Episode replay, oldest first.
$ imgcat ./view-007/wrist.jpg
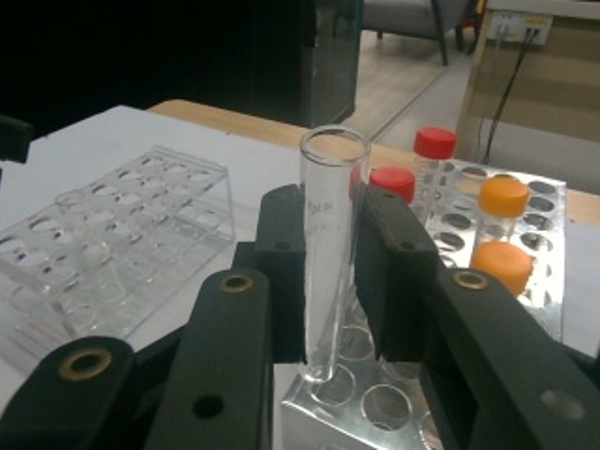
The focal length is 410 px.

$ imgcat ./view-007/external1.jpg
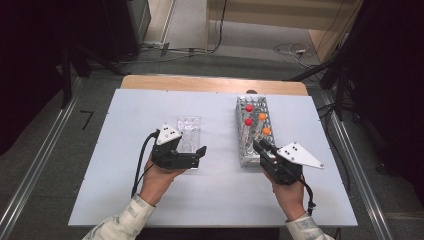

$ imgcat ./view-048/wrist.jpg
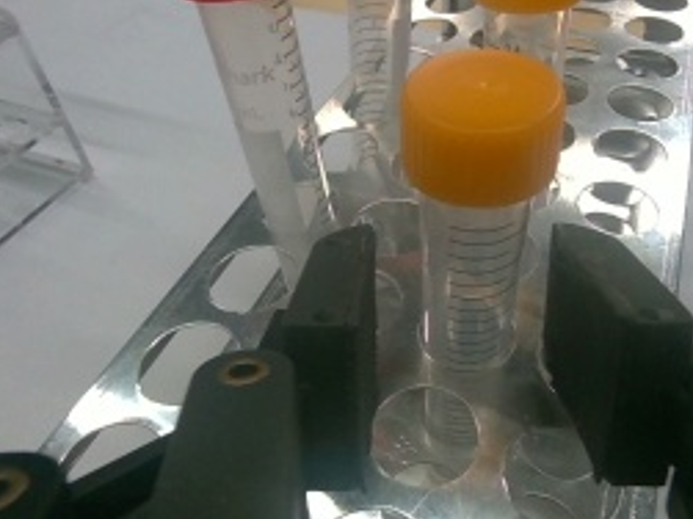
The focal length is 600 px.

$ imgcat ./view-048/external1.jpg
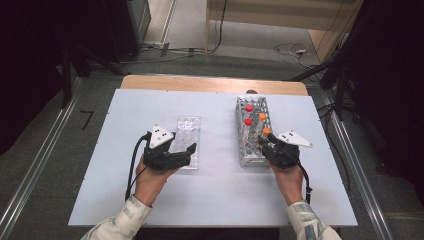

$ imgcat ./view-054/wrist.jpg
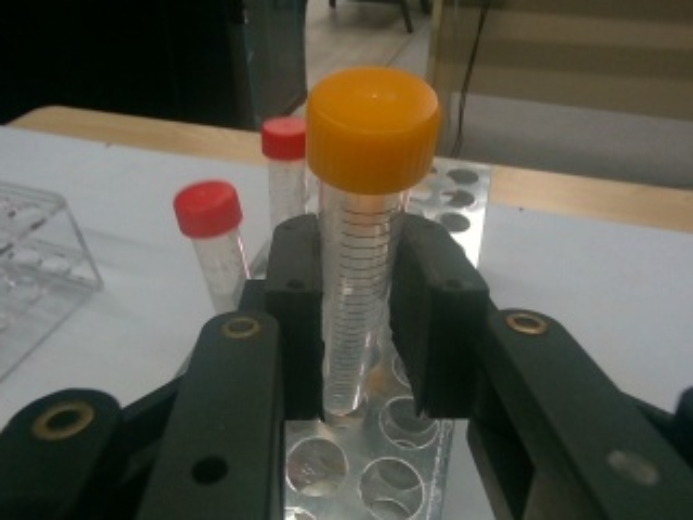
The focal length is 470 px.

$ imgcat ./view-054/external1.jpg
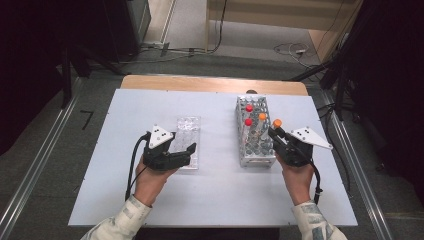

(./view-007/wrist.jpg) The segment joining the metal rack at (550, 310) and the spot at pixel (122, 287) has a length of 10 inches.
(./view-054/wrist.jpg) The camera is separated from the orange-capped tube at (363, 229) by 3 inches.
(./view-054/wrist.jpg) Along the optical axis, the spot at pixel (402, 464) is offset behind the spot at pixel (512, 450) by 3 inches.
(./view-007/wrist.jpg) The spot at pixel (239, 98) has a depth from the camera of 59 inches.
